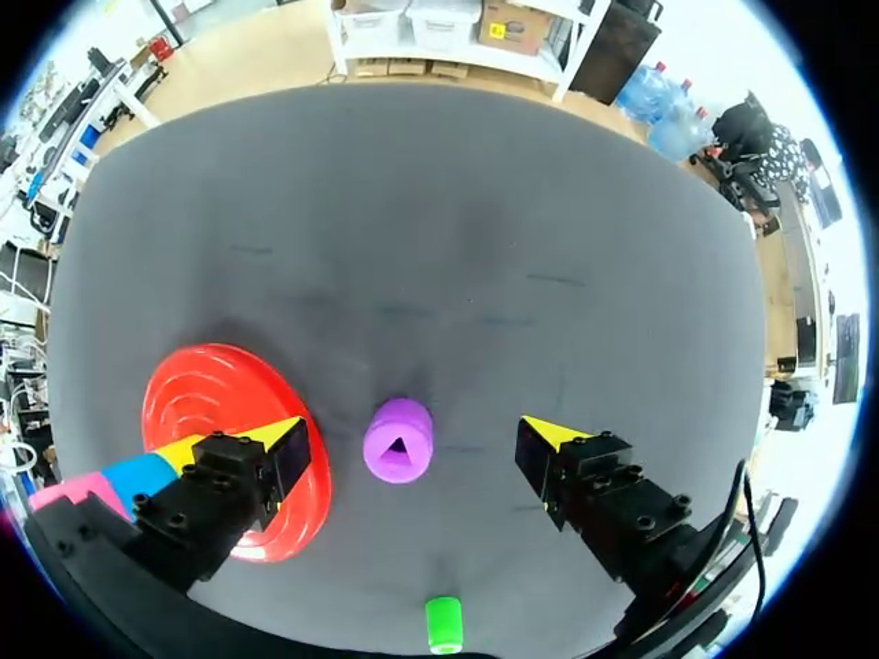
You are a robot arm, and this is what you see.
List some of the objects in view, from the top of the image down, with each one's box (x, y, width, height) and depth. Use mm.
1. red plate: [141, 343, 191, 220]; 148 mm
2. purple cylinder: [363, 398, 70, 85]; 119 mm

